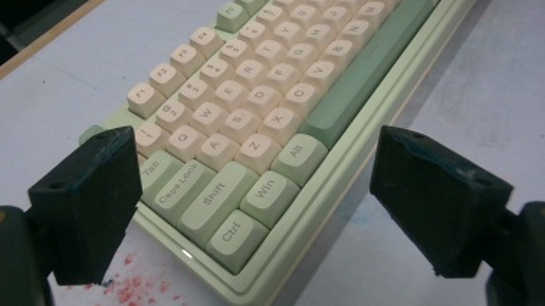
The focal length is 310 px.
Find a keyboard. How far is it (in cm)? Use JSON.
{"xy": [258, 111], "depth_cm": 16.3}
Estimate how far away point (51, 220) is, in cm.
7.0
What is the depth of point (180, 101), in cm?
18.1
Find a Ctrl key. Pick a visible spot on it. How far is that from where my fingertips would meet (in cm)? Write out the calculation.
Where the fingertips would meet: at (254, 152), depth ≈ 10.8 cm
Ctrl key: at (239, 236), depth ≈ 12.6 cm
Ahead = object depth − fingertip depth = 12.6 − 10.8 = 1.8 cm
Right of the fingertips ≈ -0.5 cm
Down from the fingertips ≈ 3.3 cm
Straight-line distance = √(ahead² + right² + down²) = √(1.8² + (-0.5)² + 3.3²) = 3.8 cm
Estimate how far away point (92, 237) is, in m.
0.075
